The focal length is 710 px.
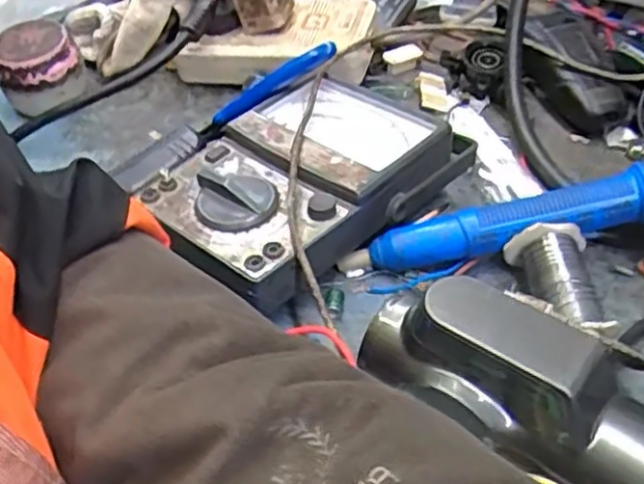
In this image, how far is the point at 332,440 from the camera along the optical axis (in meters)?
0.232

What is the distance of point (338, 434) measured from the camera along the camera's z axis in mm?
233

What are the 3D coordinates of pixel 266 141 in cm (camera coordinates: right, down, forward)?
(-3.4, -6.1, 44.1)

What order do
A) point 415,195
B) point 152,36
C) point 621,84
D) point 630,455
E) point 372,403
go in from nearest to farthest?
point 372,403 → point 630,455 → point 415,195 → point 621,84 → point 152,36

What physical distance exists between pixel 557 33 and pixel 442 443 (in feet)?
1.313

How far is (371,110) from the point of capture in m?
0.467

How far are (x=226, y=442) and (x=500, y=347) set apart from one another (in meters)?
0.141

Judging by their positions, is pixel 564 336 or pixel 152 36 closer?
pixel 564 336

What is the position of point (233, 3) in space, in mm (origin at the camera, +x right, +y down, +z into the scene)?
(-65, -173, 533)

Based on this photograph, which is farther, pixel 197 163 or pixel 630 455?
pixel 197 163

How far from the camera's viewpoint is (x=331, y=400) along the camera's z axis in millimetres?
241

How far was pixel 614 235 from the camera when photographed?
427 mm

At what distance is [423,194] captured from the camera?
1.440ft

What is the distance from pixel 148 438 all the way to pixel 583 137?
392mm

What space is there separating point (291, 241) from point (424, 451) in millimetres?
180

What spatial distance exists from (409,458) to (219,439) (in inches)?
2.48

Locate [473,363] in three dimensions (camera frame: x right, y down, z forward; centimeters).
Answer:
(6.9, 5.6, 32.3)

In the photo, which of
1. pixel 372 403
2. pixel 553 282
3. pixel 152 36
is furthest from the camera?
pixel 152 36

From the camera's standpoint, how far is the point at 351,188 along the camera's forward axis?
40.1 cm

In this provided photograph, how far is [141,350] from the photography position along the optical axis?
0.265m

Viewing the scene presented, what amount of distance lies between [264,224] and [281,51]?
191 mm

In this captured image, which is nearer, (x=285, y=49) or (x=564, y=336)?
(x=564, y=336)

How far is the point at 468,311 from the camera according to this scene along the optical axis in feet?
1.082
